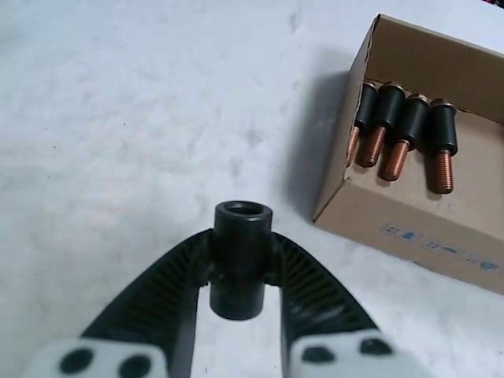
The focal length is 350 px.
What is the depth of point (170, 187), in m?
0.213
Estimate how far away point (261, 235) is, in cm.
12.3
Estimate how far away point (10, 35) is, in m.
0.261
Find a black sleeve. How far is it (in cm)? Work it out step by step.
Pixel: (240, 272)
Edge pixels: (244, 201), (244, 320)
Size in pixels = 320 - 201 = 119 px
Actual size ≈ 4.3 cm
Depth = focal length · actual size / size in pixels = 350 · 4.3 / 119 = 12.6 cm
